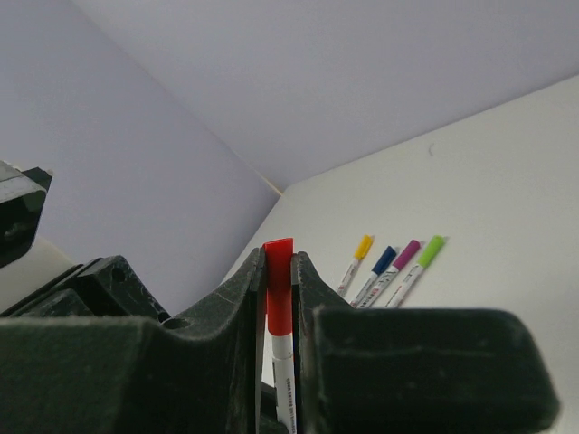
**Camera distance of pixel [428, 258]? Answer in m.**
0.399

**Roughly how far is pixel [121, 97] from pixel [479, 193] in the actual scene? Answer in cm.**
80.0

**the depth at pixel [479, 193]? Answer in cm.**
42.0

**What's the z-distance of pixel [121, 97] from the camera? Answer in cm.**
83.8

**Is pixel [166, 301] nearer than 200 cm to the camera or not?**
yes

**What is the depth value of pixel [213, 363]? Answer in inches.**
1.8

